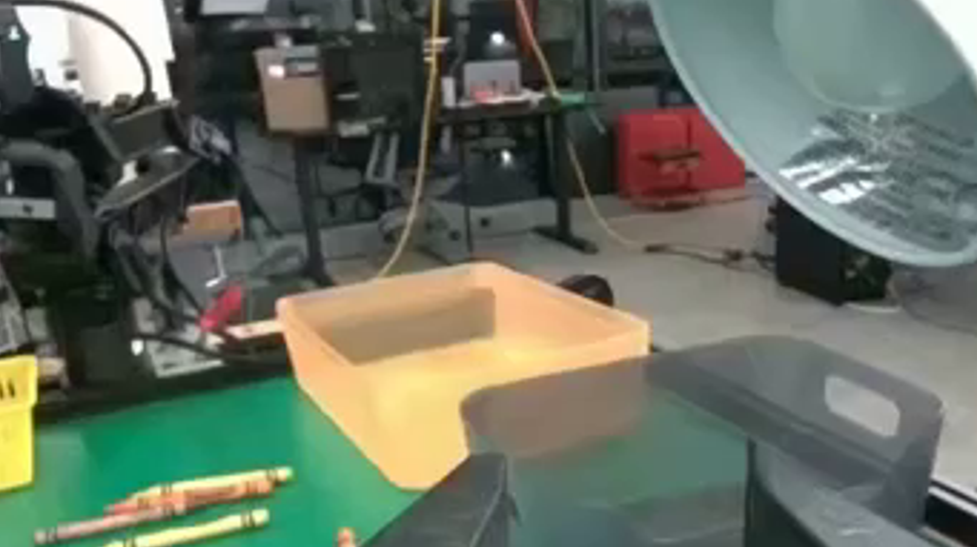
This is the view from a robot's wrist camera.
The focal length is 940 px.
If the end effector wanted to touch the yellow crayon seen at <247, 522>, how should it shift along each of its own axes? Left 17.7 cm, down 21.0 cm, forward 34.0 cm
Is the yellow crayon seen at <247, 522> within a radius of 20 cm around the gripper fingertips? No
